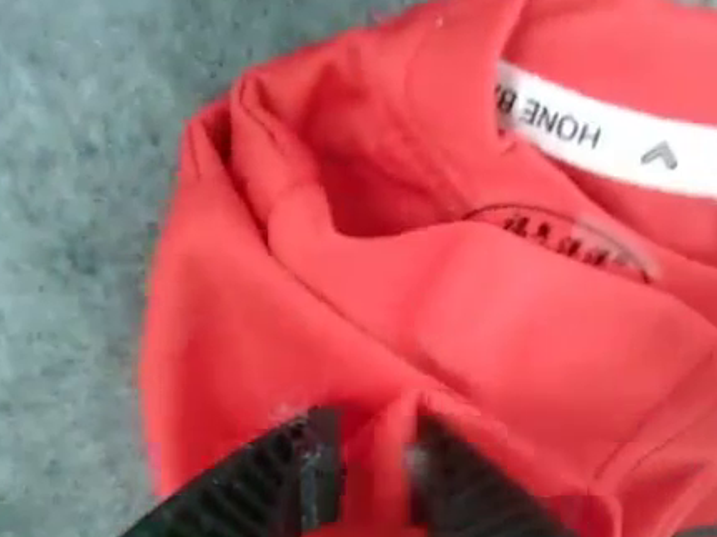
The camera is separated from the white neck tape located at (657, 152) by 13.5 cm.
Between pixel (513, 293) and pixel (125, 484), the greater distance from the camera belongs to pixel (125, 484).
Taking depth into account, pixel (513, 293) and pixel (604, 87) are 3.9 cm apart.
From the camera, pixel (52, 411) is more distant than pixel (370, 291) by 2.9 cm.
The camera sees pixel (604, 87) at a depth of 13.4 cm.
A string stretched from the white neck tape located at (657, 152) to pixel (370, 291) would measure 5.7 cm.
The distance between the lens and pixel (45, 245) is 15.3 cm.
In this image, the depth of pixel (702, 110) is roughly 13.3 cm.
